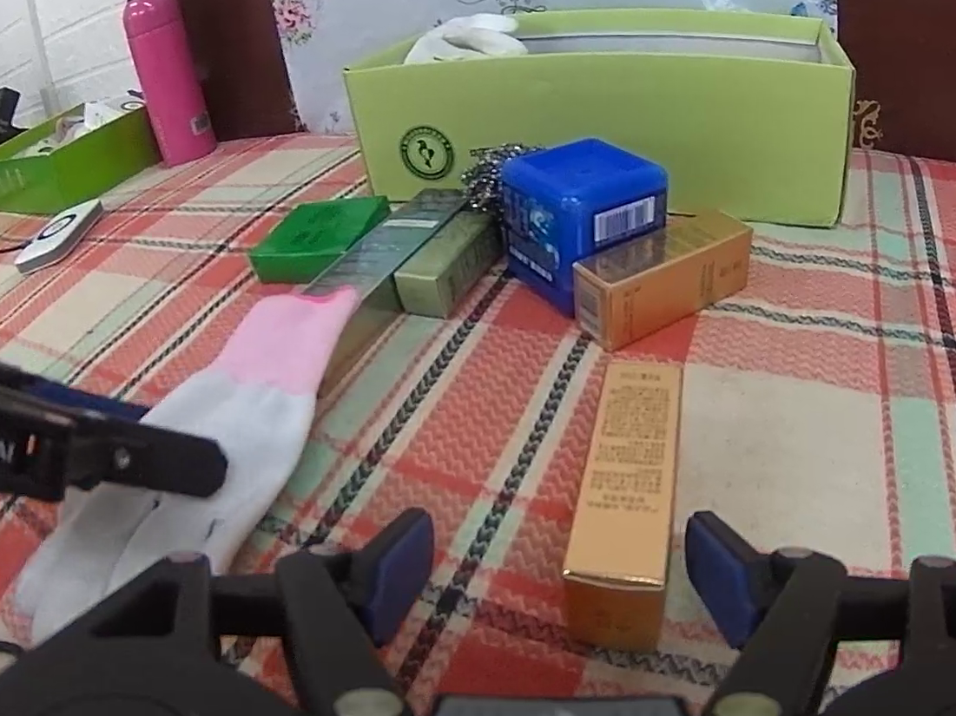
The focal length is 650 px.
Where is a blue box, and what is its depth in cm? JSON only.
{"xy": [576, 200], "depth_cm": 24.0}
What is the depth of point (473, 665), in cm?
15.3
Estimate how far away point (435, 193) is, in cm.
33.6
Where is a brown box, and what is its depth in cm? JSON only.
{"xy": [620, 540], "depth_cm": 14.5}
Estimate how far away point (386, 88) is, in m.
0.333
